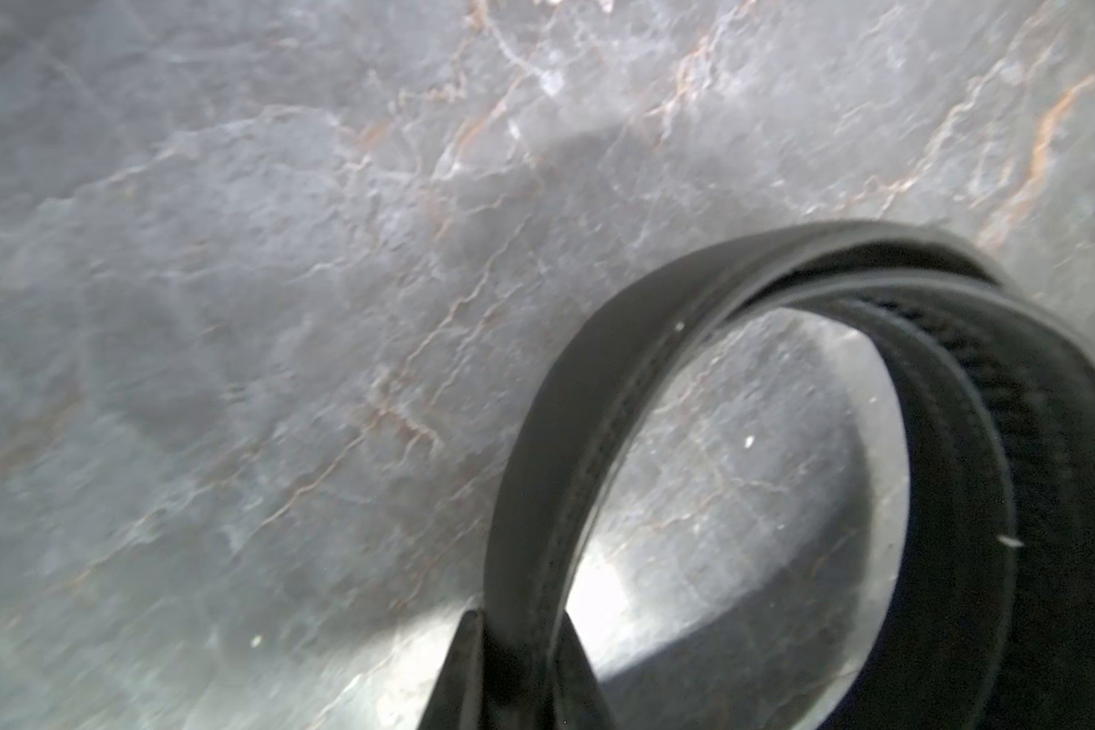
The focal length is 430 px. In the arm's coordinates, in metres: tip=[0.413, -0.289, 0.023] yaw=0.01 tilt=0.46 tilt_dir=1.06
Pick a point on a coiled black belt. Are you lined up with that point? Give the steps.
Coiled black belt: pixel (999, 667)
Spot straight below the gripper: (513, 625)
Offset right in the picture ≈ 0.152 m
Offset up in the picture ≈ -0.035 m
Picture right, in the arm's axes = (cos(yaw), sin(yaw)) = (cos(0.01), sin(0.01)) = (1.000, 0.010)
Picture up, in the arm's axes = (-sin(yaw), cos(yaw)) = (-0.010, 1.000)
Move = offset right · picture right + offset up · picture up = 0.152 · (1.000, 0.010) + (-0.035) · (-0.010, 1.000) = (0.152, -0.033) m
Target = tip + move = (0.413, -0.289) + (0.152, -0.033) = (0.565, -0.322) m
Distance to move = √(0.152² + (-0.033)²) = 0.156 m
Lined up (within 0.02 m)? 0.156 ≥ 0.02, so no
